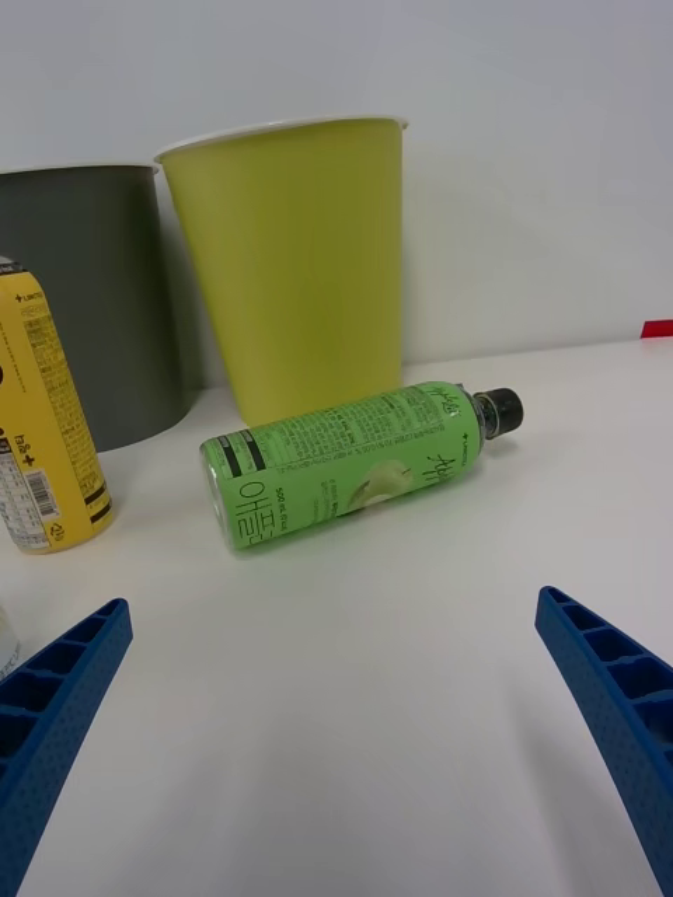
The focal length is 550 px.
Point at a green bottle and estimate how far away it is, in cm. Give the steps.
Position in the image: (352, 463)
Opposite edges: (353, 402), (381, 502)
Size in the image = sqrt((381 - 353)**2 + (502 - 402)**2) = 104 px
Real size ~ 6.1 cm
Depth = focal length * real size / size in the image = 550 * 6.1 / 104 = 32.3 cm
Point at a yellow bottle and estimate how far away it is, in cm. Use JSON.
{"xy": [42, 422], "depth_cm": 31.2}
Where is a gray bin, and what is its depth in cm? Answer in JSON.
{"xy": [83, 307], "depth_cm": 44.0}
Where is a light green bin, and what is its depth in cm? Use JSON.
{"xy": [302, 266], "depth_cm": 41.1}
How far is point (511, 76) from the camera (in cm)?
50.1
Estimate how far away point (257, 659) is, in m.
0.237
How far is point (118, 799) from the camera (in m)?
0.185
